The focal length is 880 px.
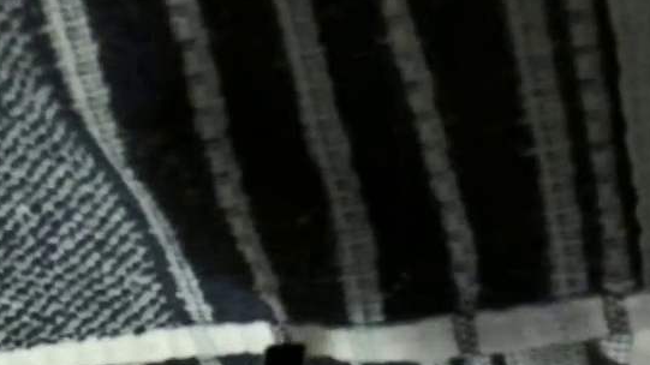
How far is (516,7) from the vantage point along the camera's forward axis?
13.8 cm

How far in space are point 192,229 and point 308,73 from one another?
0.04 metres

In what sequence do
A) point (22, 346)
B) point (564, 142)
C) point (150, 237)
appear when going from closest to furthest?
1. point (564, 142)
2. point (150, 237)
3. point (22, 346)

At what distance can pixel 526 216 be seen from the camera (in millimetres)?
153

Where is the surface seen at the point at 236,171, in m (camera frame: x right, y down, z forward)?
(-0.016, -0.002, 0.163)

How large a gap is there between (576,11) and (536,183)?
0.099 feet

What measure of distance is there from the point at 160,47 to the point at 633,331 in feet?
0.32

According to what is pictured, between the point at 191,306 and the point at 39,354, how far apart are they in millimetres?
43

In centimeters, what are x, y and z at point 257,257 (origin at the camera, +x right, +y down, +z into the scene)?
(-1.3, 1.4, 16.8)

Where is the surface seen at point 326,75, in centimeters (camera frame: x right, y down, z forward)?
(0.0, -1.8, 15.2)

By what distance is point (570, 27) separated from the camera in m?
0.14

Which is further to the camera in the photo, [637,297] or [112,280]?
[112,280]

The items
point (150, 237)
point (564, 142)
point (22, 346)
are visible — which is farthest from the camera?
point (22, 346)

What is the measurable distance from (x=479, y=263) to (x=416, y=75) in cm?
3.6

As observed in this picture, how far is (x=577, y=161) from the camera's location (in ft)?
0.49

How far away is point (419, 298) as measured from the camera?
16.2cm

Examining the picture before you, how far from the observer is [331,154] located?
6.22 inches

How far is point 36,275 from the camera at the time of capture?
19.2 cm

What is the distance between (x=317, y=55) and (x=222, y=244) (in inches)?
1.66

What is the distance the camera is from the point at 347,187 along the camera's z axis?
15.9cm

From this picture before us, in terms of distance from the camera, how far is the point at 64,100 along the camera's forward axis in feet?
0.55

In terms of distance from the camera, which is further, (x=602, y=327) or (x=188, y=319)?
(x=188, y=319)
